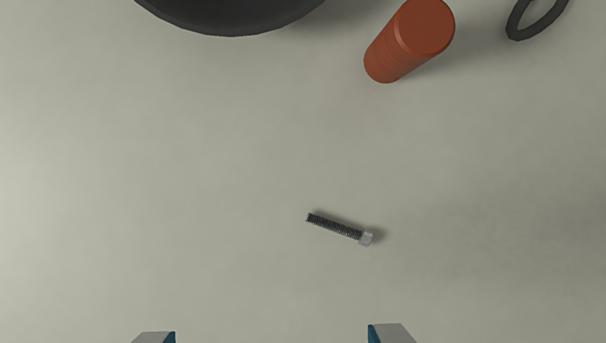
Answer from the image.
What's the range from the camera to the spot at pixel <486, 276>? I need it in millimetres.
251 mm
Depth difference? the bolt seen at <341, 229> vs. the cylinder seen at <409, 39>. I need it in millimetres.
66 mm
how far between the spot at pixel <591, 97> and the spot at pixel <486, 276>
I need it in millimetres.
117 mm
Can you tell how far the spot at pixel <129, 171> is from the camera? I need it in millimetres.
240 mm
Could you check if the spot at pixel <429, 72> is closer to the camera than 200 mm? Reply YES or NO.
NO
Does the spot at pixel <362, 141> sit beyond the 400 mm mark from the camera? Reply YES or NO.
NO
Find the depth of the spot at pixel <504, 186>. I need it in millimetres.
249 mm
